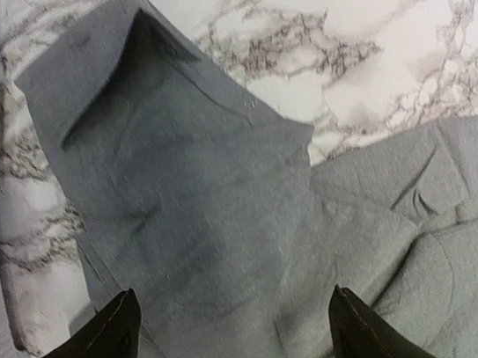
Tell me the sideways offset of the grey cloth @ (195,191) relative to the end effector.
A) 2.4 centimeters to the right
B) 2.4 centimeters to the left
Answer: B
What's the forward offset of the grey cloth @ (195,191) from the fingertips along the tool axis?
A) 44.5 centimeters
B) 21.0 centimeters
C) 9.9 centimeters
Answer: C
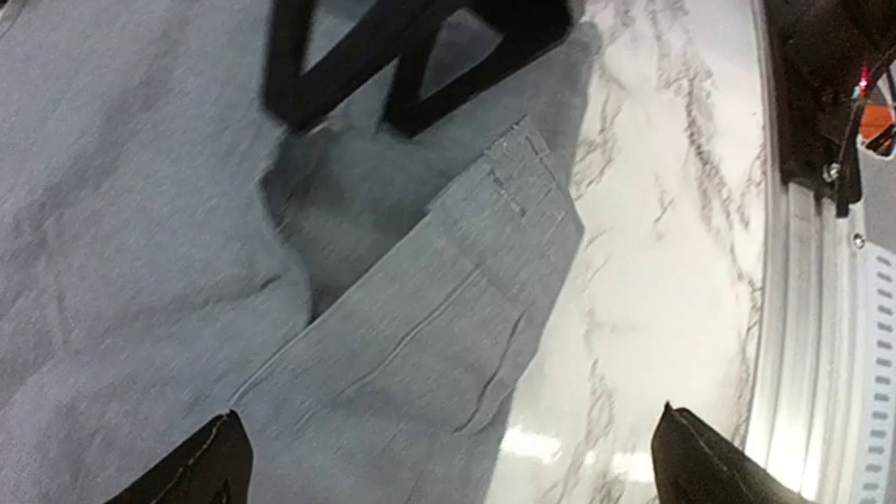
Tell me the sideways offset of the grey cloth @ (128,296) relative to the end effector.
A) 12.9 centimeters to the right
B) 12.9 centimeters to the left
Answer: B
What's the forward offset of the grey cloth @ (128,296) from the fingertips along the tool axis?
A) 8.1 centimeters
B) 14.7 centimeters
C) 4.5 centimeters
D) 26.8 centimeters
Answer: A
